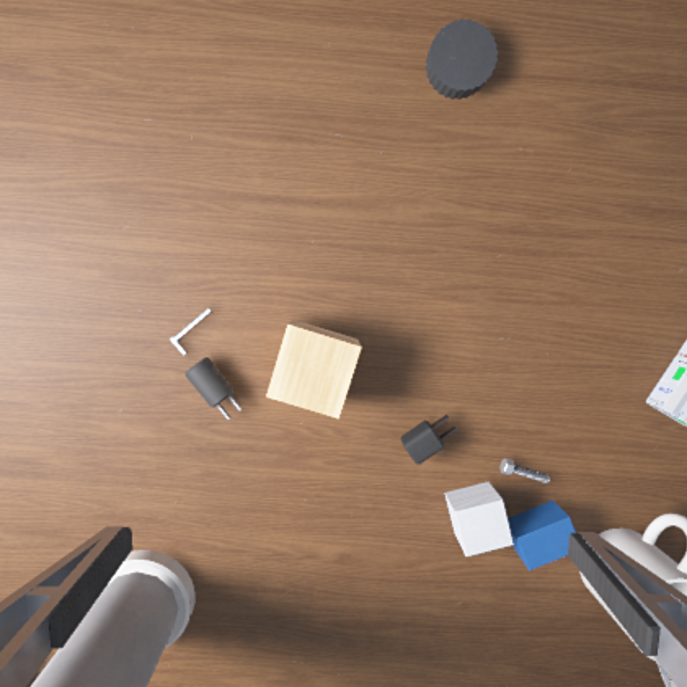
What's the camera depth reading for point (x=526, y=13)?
16.9 inches

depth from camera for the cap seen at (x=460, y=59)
16.3 inches

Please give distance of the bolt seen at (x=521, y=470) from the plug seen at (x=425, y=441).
3.8 inches

